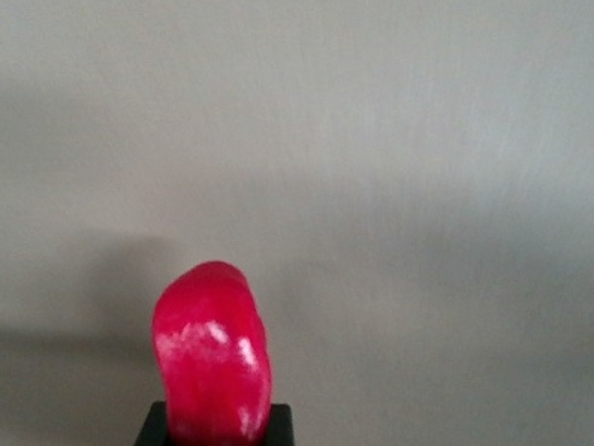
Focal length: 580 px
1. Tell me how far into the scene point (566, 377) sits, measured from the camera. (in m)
0.224 m
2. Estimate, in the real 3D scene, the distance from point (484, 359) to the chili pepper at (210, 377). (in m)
0.125 m
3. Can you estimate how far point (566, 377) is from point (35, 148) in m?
0.205 m
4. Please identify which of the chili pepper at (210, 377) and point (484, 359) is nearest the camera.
the chili pepper at (210, 377)
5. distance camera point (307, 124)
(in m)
0.186 m
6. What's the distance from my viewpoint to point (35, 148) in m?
0.168 m
